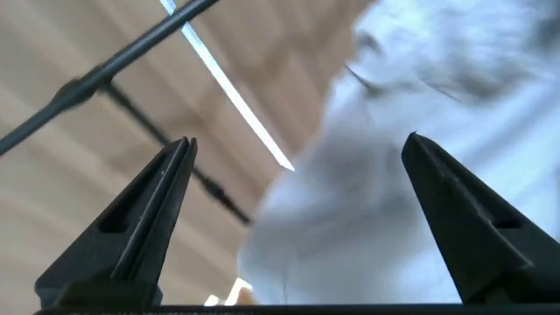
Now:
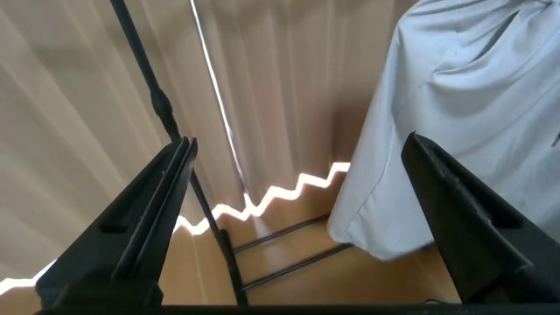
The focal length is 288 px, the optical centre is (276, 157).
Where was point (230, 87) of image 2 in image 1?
[277, 136]
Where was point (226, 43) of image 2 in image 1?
[260, 99]
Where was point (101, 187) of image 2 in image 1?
[195, 252]
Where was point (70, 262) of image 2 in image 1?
on the gripper
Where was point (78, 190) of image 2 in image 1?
[177, 259]
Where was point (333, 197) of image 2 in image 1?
hidden
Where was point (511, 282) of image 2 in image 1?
on the gripper
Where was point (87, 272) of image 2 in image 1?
on the gripper
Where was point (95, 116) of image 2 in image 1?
hidden
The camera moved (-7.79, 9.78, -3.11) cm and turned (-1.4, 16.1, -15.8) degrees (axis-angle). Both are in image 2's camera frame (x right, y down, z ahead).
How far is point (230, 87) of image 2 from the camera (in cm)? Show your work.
Same point in image 1: (277, 136)
Lens distortion: small
Corrected for the turn = (277, 136) rotated by (1.4, -16.1, 15.8) degrees = (202, 118)
Disparity in y = 118 - 87 = 31 px
Pixels from centre = 118 - 157 = -39 px
Depth = (focal length · move down - pixels from centre · move ahead) / disparity = (288 · 9.78 - (-39) · (-3.11)) / 31 = (2816.64 - 121.29) / 31 = 2695.35 / 31 = 86.9 cm
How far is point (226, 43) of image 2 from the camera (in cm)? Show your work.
Same point in image 1: (260, 99)
Lens distortion: small
Corrected for the turn = (260, 99) rotated by (1.4, -16.1, 15.8) degrees = (195, 75)
Disparity in y = 75 - 43 = 32 px
Pixels from centre = 75 - 157 = -82 px
Depth = (focal length · move down - pixels from centre · move ahead) / disparity = (288 · 9.78 - (-82) · (-3.11)) / 32 = (2816.64 - 255.02) / 32 = 2561.62 / 32 = 80.1 cm
